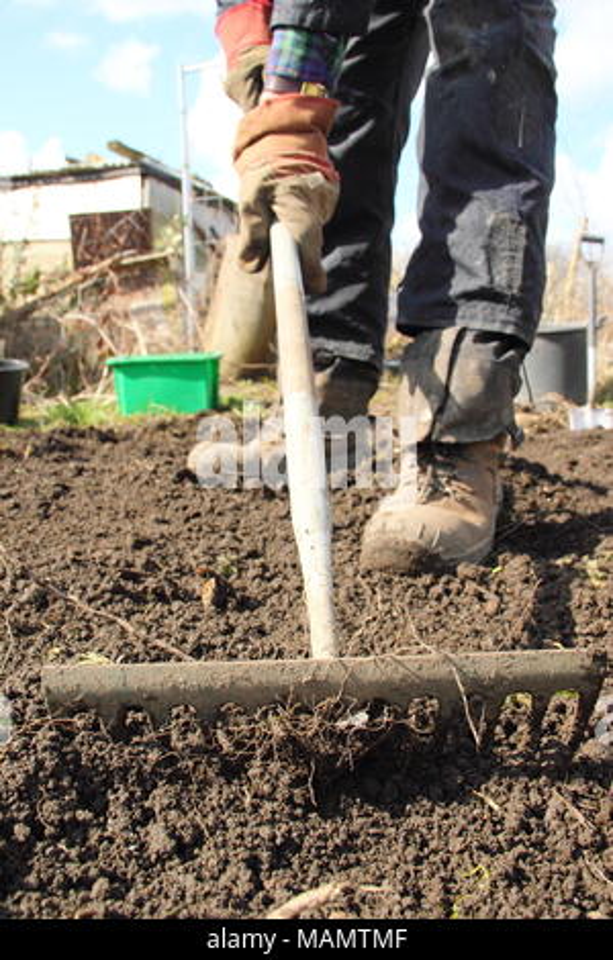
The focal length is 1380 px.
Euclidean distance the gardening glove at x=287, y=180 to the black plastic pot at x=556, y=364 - 7 feet
